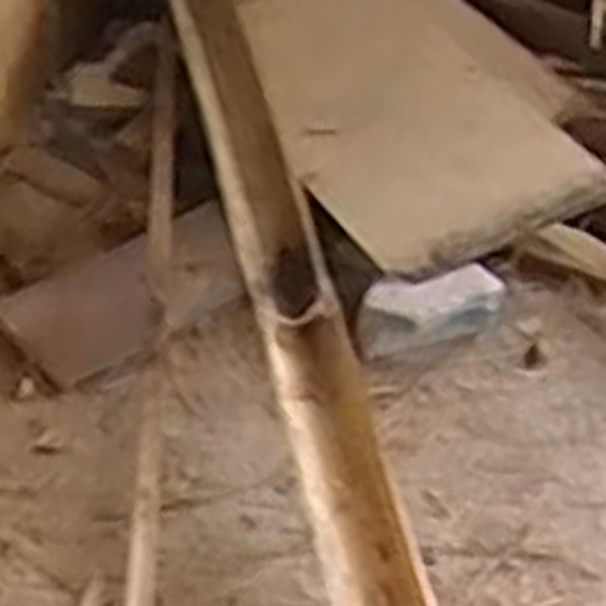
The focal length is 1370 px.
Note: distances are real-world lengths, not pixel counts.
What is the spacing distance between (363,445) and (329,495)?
46 millimetres

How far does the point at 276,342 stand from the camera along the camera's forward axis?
3.687 feet

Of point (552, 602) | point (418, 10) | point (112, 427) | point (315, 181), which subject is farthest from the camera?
point (418, 10)

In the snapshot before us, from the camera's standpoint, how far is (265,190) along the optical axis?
1246 mm

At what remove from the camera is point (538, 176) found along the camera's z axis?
1.337m

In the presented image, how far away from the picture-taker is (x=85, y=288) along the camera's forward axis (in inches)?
52.93

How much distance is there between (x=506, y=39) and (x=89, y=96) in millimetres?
475

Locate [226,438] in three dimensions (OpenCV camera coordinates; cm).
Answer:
(-6.5, 11.6, 116.4)

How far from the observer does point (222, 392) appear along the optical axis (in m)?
1.206

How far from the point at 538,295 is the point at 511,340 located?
0.072 meters

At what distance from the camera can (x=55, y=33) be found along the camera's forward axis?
1.653 m

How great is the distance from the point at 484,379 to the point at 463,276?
0.096 m

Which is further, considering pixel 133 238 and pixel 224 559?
pixel 133 238

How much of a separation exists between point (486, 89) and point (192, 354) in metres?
0.434

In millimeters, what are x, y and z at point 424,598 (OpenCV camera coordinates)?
(85, 206, 951)

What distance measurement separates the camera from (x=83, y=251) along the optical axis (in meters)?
1.405

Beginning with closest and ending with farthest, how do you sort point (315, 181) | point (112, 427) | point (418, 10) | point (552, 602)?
1. point (552, 602)
2. point (112, 427)
3. point (315, 181)
4. point (418, 10)

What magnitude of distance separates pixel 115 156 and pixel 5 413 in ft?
1.234

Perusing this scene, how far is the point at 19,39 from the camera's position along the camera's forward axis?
155.6 cm

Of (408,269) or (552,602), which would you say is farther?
(408,269)

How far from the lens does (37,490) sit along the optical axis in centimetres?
111.4

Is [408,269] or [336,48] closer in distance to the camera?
[408,269]

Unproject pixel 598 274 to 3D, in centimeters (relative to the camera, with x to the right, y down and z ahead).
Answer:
(28.2, -2.7, 130.8)
